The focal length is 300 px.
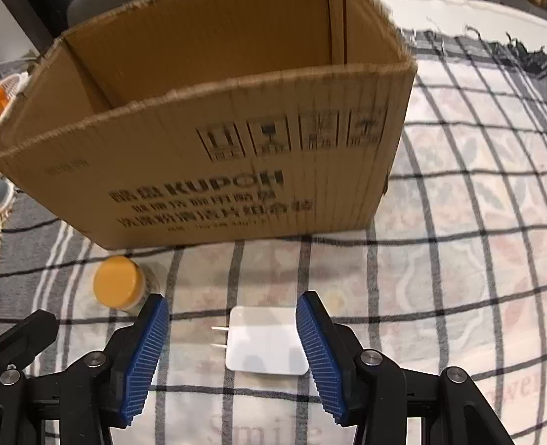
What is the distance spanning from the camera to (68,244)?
0.260m

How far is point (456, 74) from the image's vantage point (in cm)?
30.1

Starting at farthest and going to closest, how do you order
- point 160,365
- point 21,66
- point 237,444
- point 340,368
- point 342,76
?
point 21,66 > point 160,365 > point 237,444 > point 342,76 > point 340,368

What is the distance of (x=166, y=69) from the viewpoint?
0.237m

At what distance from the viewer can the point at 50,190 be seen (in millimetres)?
151

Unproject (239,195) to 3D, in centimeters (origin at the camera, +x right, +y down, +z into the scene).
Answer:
(-1.9, -1.5, 17.1)

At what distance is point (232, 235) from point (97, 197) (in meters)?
0.101

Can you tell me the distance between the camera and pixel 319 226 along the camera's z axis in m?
0.216

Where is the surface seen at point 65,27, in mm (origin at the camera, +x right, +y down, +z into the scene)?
(-1088, -1085, 1121)

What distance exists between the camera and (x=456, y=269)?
0.207 meters

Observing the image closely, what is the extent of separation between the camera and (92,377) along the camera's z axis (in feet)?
0.204

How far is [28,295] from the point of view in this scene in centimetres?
23.9

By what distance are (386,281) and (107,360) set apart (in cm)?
19.2

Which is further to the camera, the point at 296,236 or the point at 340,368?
the point at 296,236

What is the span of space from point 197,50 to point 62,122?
0.421ft

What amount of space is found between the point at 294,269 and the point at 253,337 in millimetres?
62

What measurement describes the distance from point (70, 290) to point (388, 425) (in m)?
0.284

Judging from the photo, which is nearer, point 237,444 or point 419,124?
point 237,444

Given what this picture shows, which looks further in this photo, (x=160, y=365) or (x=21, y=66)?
(x=21, y=66)

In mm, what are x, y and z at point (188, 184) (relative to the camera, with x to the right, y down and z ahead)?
(-45, -20, 158)

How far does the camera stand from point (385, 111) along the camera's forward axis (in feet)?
0.378

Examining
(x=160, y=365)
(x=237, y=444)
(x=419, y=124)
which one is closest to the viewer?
(x=237, y=444)

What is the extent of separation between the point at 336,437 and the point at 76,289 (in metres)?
0.253
